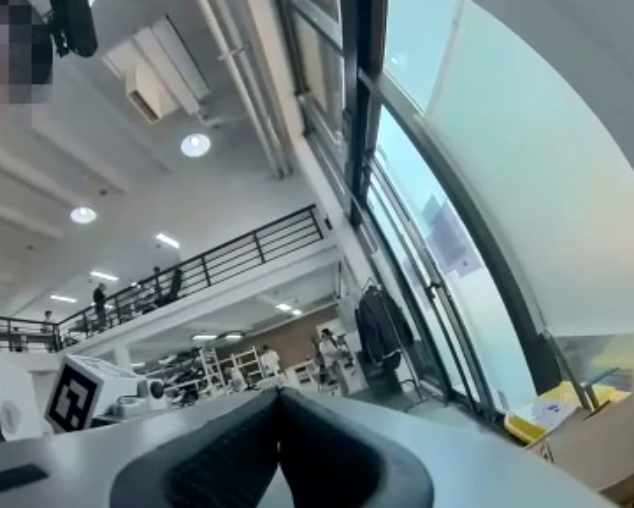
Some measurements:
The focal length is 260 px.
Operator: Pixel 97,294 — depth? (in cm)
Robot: 508.5 cm.
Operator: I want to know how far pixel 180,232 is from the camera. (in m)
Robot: 5.250 m.
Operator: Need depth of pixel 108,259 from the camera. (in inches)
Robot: 199.0 in.
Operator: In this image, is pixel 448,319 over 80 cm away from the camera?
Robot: Yes.
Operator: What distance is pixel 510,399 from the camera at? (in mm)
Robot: 1411 mm.
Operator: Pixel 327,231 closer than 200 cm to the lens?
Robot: No.
